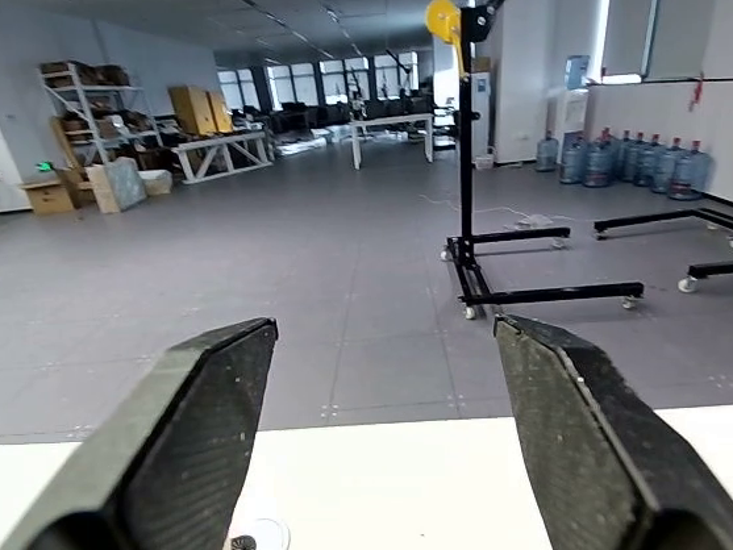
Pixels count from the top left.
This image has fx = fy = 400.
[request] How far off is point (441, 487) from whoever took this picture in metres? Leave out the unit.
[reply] 0.360
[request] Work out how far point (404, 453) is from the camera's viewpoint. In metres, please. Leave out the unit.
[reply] 0.402
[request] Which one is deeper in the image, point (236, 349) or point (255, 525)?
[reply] point (255, 525)
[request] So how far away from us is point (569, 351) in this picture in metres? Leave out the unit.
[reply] 0.069
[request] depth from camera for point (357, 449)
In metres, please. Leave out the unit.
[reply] 0.412
